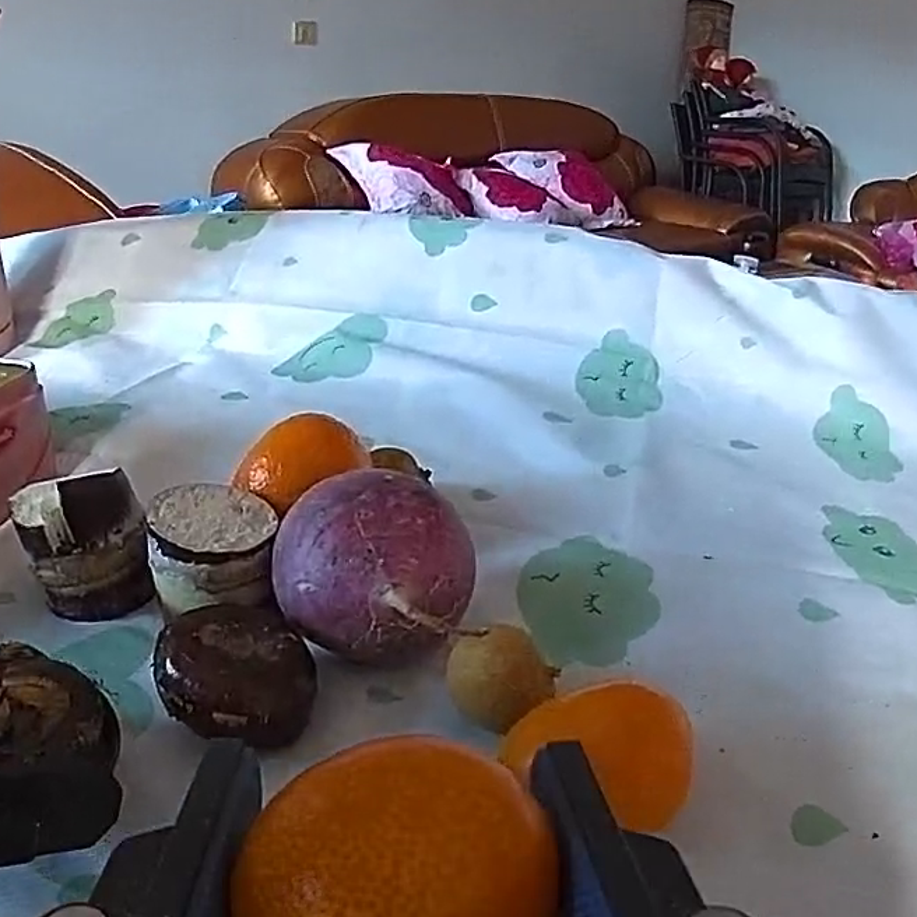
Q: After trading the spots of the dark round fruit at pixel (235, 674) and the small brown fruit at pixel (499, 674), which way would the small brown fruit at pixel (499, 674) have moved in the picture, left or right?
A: left
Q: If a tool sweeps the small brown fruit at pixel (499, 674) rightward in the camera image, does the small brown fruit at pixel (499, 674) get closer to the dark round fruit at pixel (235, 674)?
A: no
